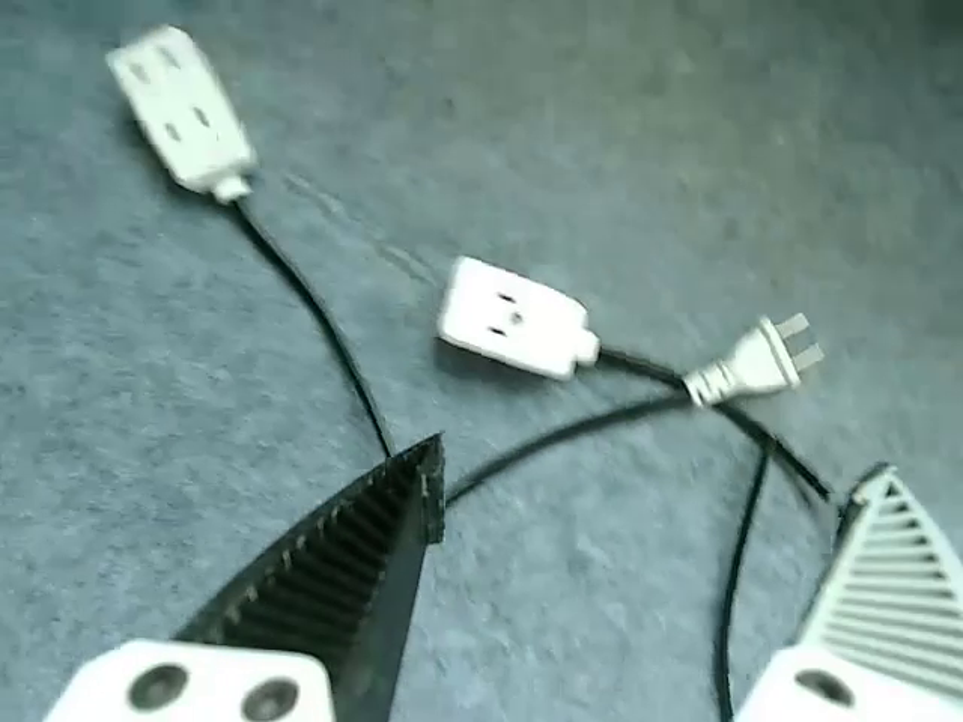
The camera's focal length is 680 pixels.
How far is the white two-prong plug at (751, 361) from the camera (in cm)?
26.1
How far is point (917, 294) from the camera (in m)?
0.26
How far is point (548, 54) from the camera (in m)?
0.26
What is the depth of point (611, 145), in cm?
26.2
